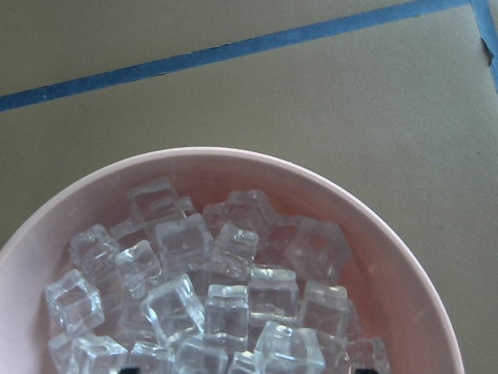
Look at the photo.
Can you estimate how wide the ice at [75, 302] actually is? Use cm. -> 2.7 cm
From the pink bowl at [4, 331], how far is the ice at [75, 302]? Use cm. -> 3.2 cm
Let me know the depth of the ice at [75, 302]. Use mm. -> 206 mm
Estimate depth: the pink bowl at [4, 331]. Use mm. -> 188 mm
